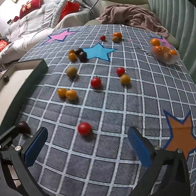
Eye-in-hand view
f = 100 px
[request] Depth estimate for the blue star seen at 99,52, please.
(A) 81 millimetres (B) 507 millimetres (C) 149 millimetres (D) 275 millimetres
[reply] D
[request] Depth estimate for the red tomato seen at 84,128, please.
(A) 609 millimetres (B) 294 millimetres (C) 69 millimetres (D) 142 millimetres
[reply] D
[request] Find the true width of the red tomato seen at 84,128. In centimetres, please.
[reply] 2.1 centimetres
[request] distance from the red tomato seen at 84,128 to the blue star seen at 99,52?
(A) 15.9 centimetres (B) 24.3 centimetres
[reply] B
